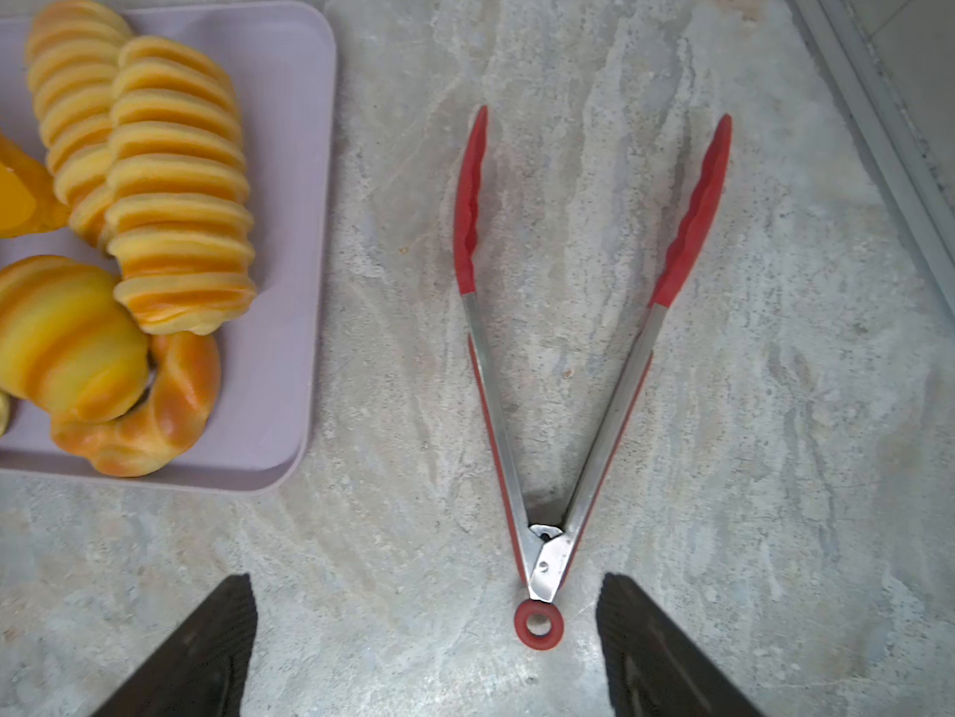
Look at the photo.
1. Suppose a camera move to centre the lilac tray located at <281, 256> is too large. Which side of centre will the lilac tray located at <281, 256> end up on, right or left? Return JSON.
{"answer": "right"}
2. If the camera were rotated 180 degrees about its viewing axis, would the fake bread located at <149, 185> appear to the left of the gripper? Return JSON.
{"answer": "no"}
